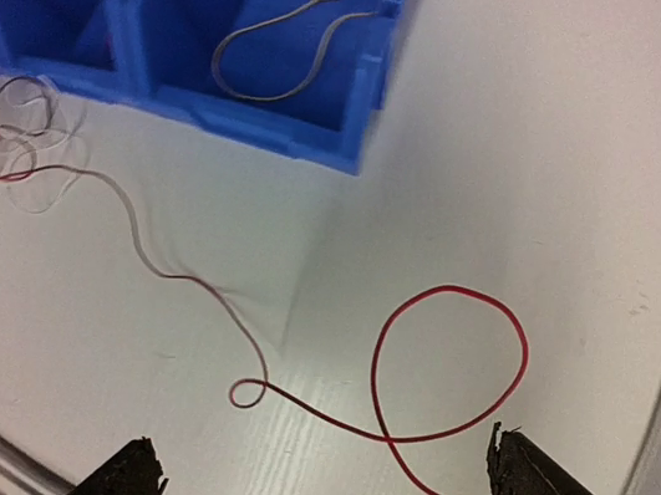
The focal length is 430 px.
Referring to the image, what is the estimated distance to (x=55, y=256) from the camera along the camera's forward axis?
30.1 centimetres

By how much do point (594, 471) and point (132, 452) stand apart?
0.332m

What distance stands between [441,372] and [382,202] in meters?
0.123

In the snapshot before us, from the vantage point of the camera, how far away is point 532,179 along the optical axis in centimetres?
28.5

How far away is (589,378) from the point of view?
0.267 meters

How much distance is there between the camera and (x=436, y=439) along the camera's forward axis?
0.270 metres

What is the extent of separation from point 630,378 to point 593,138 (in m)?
0.190

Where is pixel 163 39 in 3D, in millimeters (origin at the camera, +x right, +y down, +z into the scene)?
(-105, -132, 235)

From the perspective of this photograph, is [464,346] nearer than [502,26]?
Yes

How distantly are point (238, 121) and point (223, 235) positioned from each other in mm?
85

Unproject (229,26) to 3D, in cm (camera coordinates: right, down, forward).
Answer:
(-8.0, -17.6, 30.4)

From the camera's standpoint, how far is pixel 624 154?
283mm

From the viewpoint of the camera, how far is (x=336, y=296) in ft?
0.934

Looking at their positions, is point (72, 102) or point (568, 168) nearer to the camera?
point (568, 168)

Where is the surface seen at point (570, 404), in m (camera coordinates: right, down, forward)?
(0.177, 0.115, 0.266)

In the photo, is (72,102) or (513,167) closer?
(513,167)

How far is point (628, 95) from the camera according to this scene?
28.8 centimetres

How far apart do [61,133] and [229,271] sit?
0.201 metres

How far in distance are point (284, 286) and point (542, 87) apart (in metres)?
0.249

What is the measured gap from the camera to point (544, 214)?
28.2 centimetres

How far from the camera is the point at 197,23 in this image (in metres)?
0.262
